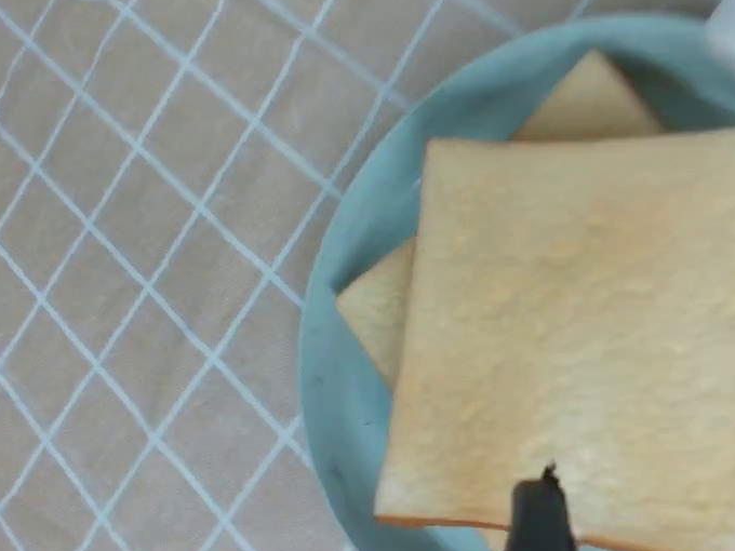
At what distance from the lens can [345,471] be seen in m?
0.33

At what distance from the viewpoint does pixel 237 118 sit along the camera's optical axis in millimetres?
396

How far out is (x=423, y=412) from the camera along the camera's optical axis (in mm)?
275

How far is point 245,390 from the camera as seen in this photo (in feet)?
1.22

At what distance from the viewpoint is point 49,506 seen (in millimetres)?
419

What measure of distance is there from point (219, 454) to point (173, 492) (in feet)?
0.09

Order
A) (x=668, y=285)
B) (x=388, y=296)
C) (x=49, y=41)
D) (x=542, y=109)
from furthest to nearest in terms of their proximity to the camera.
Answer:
(x=49, y=41) → (x=388, y=296) → (x=542, y=109) → (x=668, y=285)

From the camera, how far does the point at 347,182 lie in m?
0.36

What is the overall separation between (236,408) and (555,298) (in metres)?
0.16

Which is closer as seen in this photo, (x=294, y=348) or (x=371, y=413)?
(x=371, y=413)

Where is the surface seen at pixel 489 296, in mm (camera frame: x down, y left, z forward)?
(6, -33, 265)

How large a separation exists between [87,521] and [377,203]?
0.19 m

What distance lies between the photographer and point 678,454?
9.34 inches

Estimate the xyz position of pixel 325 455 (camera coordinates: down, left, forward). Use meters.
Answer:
(0.060, 0.014, 0.326)

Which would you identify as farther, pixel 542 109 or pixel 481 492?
pixel 542 109

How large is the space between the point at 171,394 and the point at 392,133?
0.14m

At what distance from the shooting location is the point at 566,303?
255 mm

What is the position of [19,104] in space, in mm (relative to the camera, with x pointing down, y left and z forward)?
(-80, 163, 479)

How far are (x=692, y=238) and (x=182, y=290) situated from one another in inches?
8.75

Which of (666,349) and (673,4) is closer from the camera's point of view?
(666,349)

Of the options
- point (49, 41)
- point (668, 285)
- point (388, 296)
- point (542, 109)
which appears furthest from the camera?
point (49, 41)

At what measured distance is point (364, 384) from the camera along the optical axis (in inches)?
13.22

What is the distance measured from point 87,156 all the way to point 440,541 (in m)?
0.24
